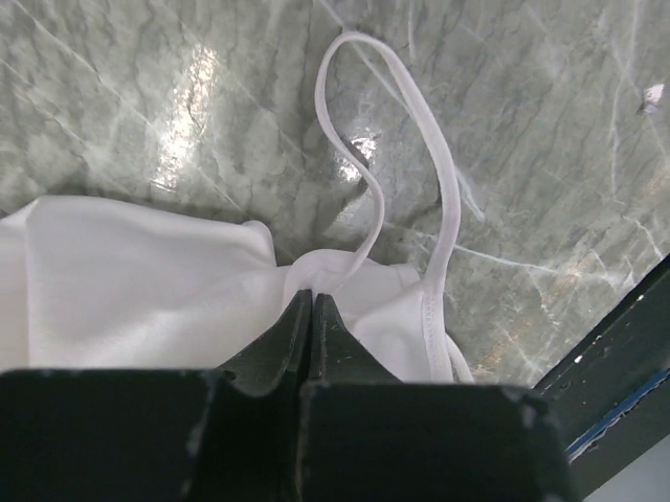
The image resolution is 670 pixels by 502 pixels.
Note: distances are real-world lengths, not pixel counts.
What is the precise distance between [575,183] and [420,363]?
10.6 centimetres

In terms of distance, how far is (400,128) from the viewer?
16.2 centimetres

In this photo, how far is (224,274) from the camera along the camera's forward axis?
0.167 metres

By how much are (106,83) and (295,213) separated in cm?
8.4

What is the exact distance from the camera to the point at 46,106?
0.145 m

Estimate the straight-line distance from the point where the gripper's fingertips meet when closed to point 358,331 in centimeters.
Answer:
2.9

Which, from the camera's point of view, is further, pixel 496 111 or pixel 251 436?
pixel 496 111

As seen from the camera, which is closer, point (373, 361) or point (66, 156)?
point (373, 361)

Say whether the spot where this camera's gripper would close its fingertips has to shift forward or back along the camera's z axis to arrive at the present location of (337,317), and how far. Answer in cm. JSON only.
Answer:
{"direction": "back", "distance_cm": 3.3}

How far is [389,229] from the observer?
18.5cm

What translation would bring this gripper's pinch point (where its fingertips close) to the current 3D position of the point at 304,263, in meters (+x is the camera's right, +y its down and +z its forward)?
(-0.007, -0.014, 0.024)

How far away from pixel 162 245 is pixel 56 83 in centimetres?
6.7

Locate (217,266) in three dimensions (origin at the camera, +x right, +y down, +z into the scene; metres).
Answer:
(-0.047, 0.005, 0.167)

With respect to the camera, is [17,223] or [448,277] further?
[448,277]

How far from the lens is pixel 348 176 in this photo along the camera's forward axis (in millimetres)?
170

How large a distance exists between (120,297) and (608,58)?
0.206 m

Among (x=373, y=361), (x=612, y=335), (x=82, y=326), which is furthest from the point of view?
(x=612, y=335)

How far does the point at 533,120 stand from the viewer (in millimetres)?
165

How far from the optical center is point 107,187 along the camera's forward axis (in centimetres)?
16.3

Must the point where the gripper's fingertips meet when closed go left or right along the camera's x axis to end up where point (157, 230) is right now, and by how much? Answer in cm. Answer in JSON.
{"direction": "left", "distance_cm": 6.4}

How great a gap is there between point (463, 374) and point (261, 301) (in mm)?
127

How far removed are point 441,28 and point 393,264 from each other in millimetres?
99

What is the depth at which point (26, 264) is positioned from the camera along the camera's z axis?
0.147 m

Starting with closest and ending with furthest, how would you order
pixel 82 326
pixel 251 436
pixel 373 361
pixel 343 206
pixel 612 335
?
pixel 251 436
pixel 373 361
pixel 82 326
pixel 343 206
pixel 612 335

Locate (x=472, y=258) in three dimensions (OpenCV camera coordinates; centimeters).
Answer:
(6.7, 0.3, 19.8)

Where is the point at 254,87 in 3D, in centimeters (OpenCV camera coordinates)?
(-2.9, -6.1, 14.9)

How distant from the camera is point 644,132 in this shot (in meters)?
0.172
